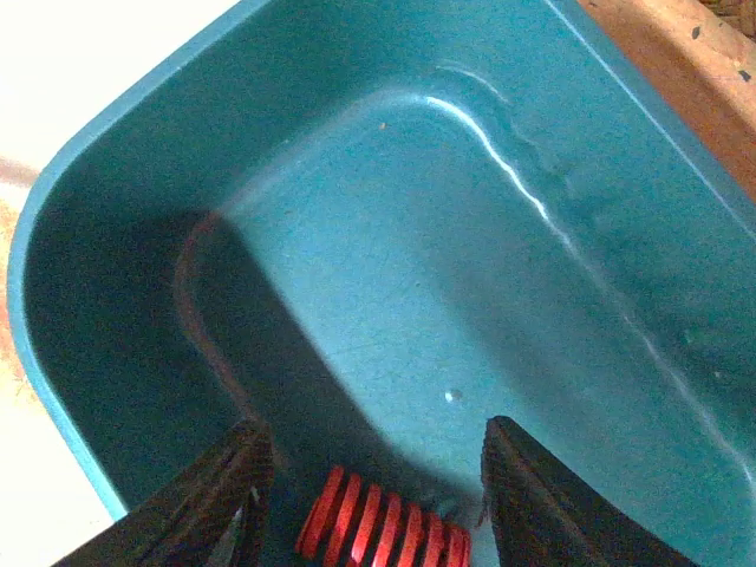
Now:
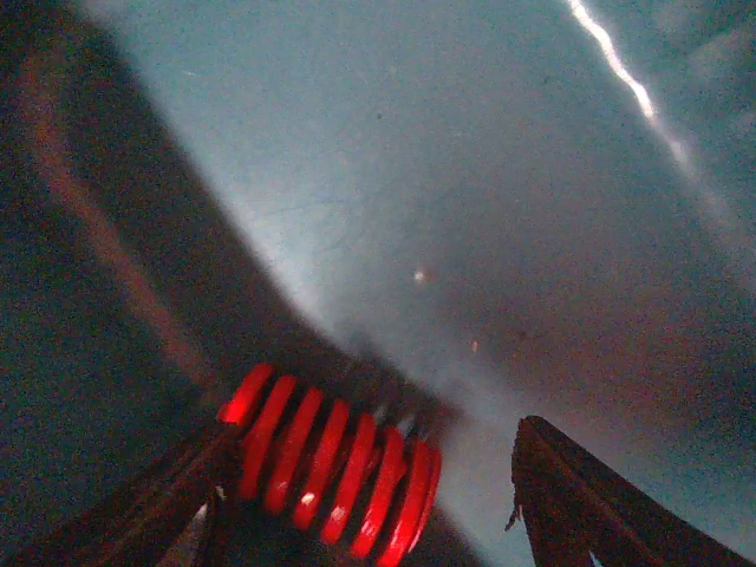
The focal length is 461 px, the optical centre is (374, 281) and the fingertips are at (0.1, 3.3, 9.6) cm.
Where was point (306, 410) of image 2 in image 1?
[371, 500]
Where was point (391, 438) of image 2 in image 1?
[433, 520]
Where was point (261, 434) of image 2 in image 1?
[342, 520]
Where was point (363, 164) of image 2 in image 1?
[406, 317]
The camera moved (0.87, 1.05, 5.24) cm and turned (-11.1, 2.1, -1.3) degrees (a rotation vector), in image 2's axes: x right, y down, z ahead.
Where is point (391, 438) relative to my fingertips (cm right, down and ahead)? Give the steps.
Match in image 1: (433, 520)
Lens distortion: small, but there's too little parallax to triangulate reliably
Depth ≈ 10.6 cm
Right of the camera = (x - centre x) × depth / focal length = (391 - 374) × 10.6 / 461 = 0.4 cm
Down from the camera = (y - centre y) × depth / focal length = (438 - 281) × 10.6 / 461 = 3.6 cm
From the fingertips = (right, down, depth) - fingertips = (0.4, 3.6, 10.6) - (0.1, 3.3, 9.6) = (0.3, 0.3, 1.0) cm
Would the fingertips close on that exact spot? maybe
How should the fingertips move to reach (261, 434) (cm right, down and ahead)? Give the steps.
Match in image 1: (342, 520)
Lens distortion: small
Without the rotation = (342, 520) rotated by (11.1, -2.1, 1.3) degrees = (324, 416)
Shift in x = 324 - 261 = 63 px
Pixels from centre = 324 - 374 = -50 px
Depth = (focal length × move right - pixels from centre × move ahead) / shift = (461 × 0.87 - (-50) × 5.24) / 63 = (401.07 - (-262)) / 63 = 663.07 / 63 = 10.5 cm
Right of the camera = (x - centre x) × depth / focal length = (261 - 374) × 10.5 / 461 = -2.6 cm
Down from the camera = (y - centre y) × depth / focal length = (434 - 281) × 10.5 / 461 = 3.5 cm
From the fingertips = (right, down, depth) - fingertips = (-2.6, 3.5, 10.5) - (0.1, 3.3, 9.6) = (-2.7, 0.2, 0.9) cm
Would the fingertips close on that exact spot? maybe
